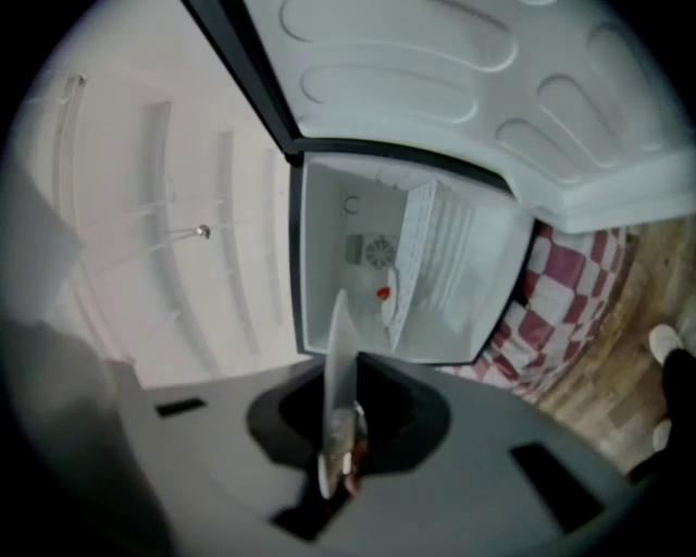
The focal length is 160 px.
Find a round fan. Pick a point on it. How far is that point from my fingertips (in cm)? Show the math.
Where the fingertips would meet: pixel (340, 351), depth ≈ 10.7 cm
Round fan: pixel (381, 252), depth ≈ 43.6 cm
Ahead = object depth - fingertip depth = 43.6 - 10.7 = 32.9 cm
Right of the fingertips ≈ 8.9 cm
Down from the fingertips ≈ -11.3 cm
Total distance = sqrt(ahead^2 + right^2 + down^2) = sqrt(32.9^2 + 8.9^2 + (-11.3)^2) = 35.9 cm
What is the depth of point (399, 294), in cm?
35.3
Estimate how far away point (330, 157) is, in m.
0.193
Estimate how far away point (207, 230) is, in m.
1.496
